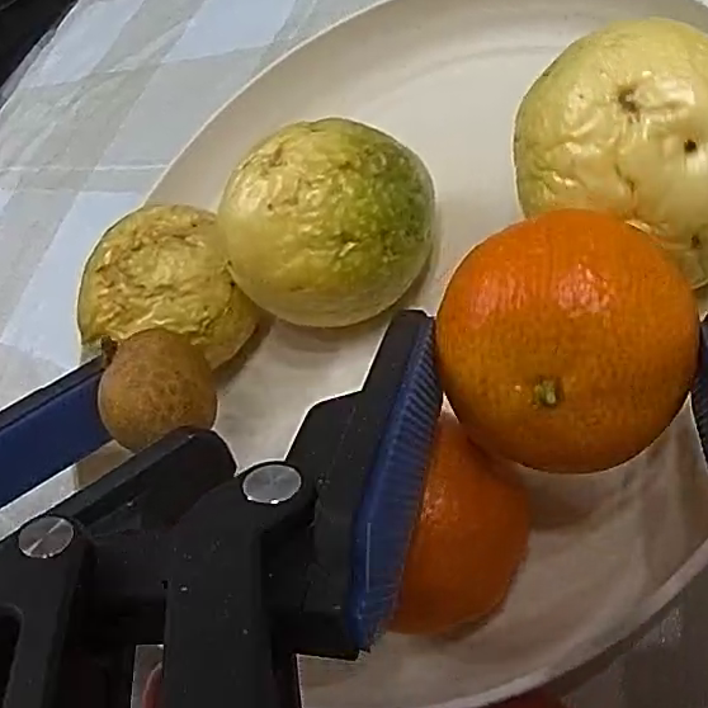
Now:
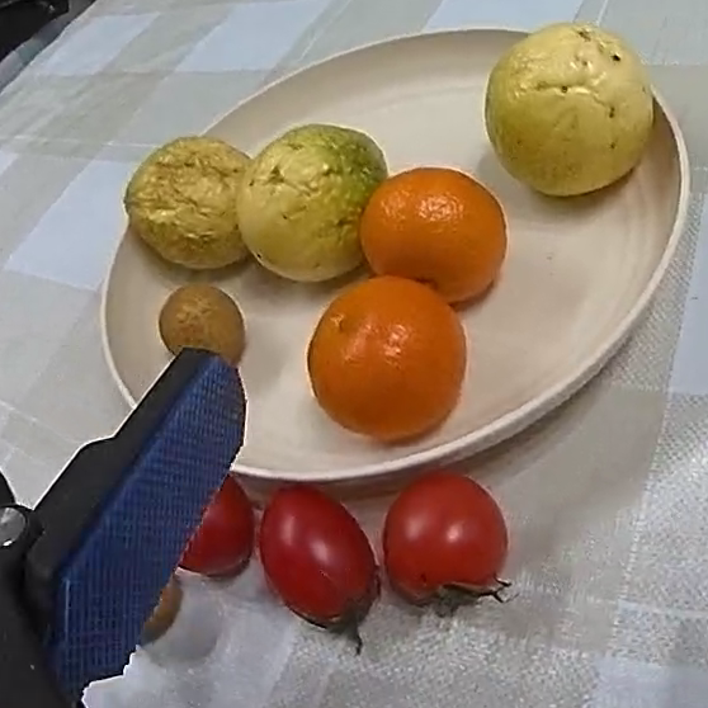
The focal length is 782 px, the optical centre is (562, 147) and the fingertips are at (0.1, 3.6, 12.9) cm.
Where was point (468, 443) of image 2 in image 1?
[563, 655]
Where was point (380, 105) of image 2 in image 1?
[397, 84]
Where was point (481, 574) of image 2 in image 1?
out of view
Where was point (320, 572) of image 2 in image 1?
out of view
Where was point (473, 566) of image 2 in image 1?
out of view
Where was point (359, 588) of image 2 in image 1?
out of view
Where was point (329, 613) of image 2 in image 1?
out of view
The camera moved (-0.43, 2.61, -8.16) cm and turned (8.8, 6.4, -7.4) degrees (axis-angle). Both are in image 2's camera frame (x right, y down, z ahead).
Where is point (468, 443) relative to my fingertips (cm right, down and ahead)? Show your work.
In image 1: (563, 655)
Lens distortion: too large to triangulate
Depth ≈ 16.5 cm
Right of the camera ≈ -2.1 cm
Down from the camera ≈ 6.6 cm
From the fingertips = (right, down, depth) − fingertips = (-2.1, 6.6, 16.5) − (0.1, 3.6, 12.9) = (-2.2, 3.0, 3.6) cm
Between the fingers? no
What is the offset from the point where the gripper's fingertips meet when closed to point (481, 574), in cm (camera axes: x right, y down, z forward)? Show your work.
In image 1: out of view, so can't triangulate
Depth ≈ 14.9 cm
Right of the camera ≈ -1.7 cm
Down from the camera ≈ 9.2 cm
From the fingertips = (right, down, depth) − fingertips = (-1.7, 9.2, 14.9) − (0.1, 3.6, 12.9) = (-1.8, 5.6, 2.0) cm
Between the fingers? no
